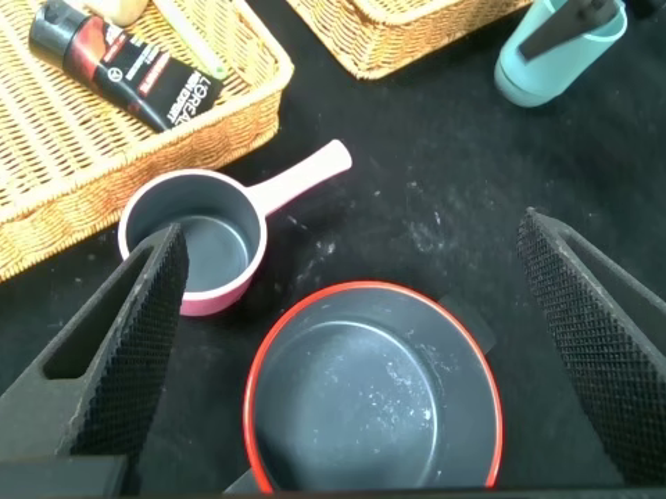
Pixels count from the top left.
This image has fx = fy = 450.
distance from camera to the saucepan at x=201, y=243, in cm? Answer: 32.3 cm from the camera.
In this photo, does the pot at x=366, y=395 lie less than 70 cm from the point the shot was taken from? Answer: yes
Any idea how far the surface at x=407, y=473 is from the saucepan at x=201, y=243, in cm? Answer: Just about 21.1 cm.
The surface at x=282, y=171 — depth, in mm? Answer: I'd estimate 366 mm.
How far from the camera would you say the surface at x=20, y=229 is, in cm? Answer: The depth is 25.1 cm.
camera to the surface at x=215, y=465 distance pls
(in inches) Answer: Looks like 10.6 in.
